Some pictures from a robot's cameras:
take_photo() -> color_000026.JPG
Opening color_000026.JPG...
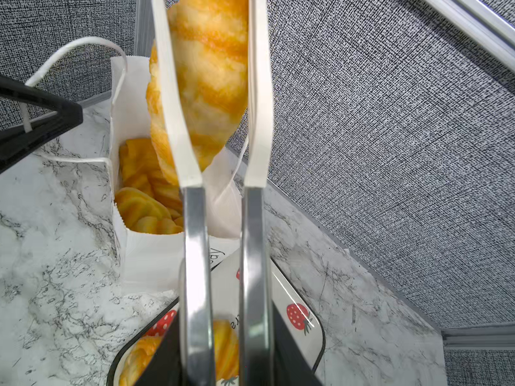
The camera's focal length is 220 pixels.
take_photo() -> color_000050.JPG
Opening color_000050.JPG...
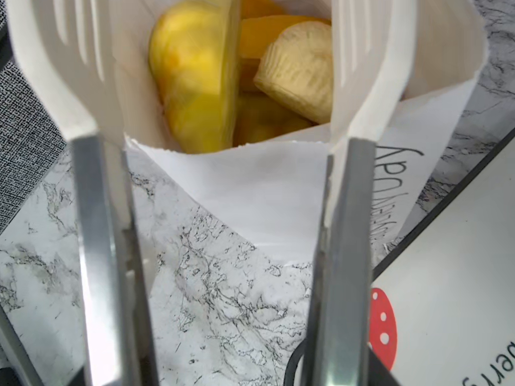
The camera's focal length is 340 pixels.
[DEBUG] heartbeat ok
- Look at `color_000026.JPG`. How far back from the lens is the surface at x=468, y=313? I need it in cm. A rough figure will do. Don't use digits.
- Sixty-three centimetres.
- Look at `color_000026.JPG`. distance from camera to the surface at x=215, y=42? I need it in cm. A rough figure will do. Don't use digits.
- Ten centimetres.
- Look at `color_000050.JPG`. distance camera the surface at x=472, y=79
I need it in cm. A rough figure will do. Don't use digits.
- Ten centimetres.
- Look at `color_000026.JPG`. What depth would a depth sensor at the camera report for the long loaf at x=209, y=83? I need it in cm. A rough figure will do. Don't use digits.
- Ten centimetres.
